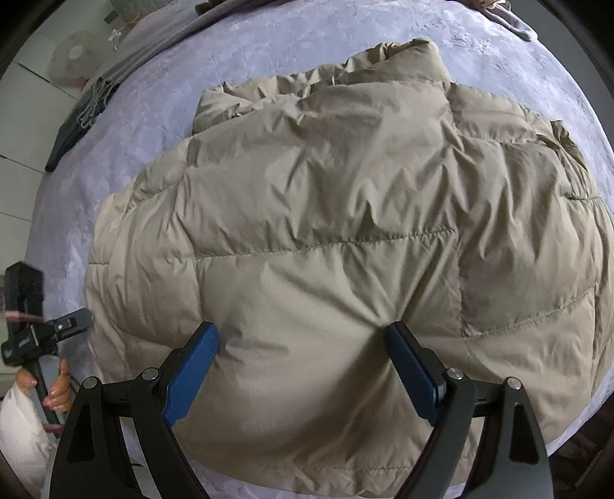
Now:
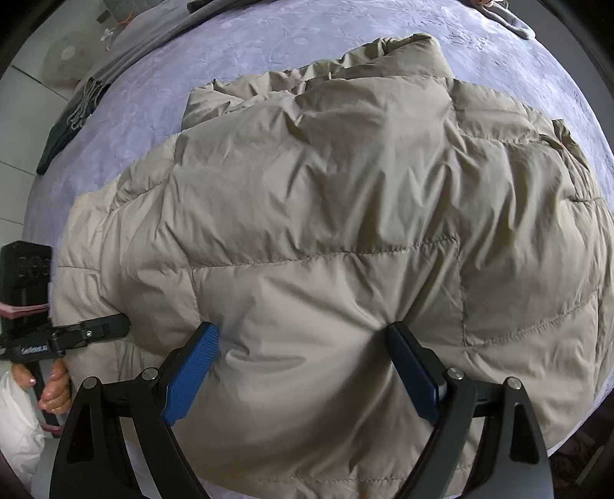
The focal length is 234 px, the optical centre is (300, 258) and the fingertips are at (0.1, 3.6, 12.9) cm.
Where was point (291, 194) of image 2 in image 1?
[291, 186]
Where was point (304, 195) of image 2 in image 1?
[303, 187]
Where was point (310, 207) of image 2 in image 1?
[308, 198]
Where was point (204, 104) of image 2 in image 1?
[215, 105]
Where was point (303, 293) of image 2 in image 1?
[301, 282]
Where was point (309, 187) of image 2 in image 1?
[308, 180]
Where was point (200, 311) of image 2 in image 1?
[201, 299]
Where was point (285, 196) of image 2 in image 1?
[285, 188]
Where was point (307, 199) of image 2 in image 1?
[305, 191]
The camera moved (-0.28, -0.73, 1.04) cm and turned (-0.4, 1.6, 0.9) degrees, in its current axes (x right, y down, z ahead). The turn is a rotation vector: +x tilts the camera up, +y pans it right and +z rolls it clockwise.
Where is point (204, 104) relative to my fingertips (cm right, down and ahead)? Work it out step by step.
In image 1: (215, 105)
Lens distortion: too large to triangulate
Depth by eye ~ 18.0 cm
Right of the camera ~ -9.5 cm
Down from the camera ~ -15.2 cm
Offset = (right, down, depth) - fingertips = (-9.5, -15.2, 18.0) - (0.1, 3.6, 12.9) = (-9.6, -18.8, 5.1) cm
Would the fingertips close on that exact spot? no
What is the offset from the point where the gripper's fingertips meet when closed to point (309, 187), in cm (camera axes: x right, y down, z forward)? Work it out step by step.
In image 1: (308, 180)
Lens distortion: small
Without the rotation = (308, 180) rotated by (0.4, -1.6, -0.9) degrees = (300, 178)
Shift in x = 300 - 309 = -9 px, too small to triangulate
Depth by eye ~ 11.2 cm
Right of the camera = (x - centre x) * depth / focal length = (309 - 300) * 11.2 / 234 = 0.4 cm
Down from the camera = (y - centre y) * depth / focal length = (187 - 258) * 11.2 / 234 = -3.4 cm
Offset = (right, down, depth) - fingertips = (0.4, -3.4, 11.2) - (0.1, 3.6, 12.9) = (0.3, -7.0, -1.7) cm
Would the fingertips close on that exact spot? no
